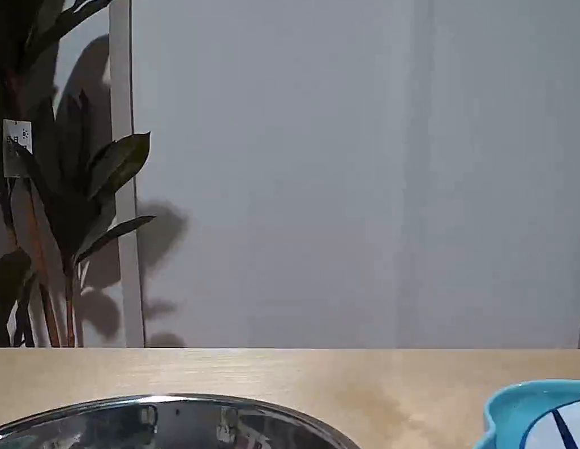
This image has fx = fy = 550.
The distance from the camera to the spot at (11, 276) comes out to 1.15 m.
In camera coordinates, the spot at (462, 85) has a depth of 1.47 m.
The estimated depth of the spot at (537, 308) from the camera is 1.51 m.
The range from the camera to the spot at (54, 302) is 1.46 m.
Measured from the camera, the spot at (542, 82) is 1.46 m away.
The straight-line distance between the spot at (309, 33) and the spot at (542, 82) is 0.65 m.
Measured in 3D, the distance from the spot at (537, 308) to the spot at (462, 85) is 0.65 m.
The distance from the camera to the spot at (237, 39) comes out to 1.64 m.
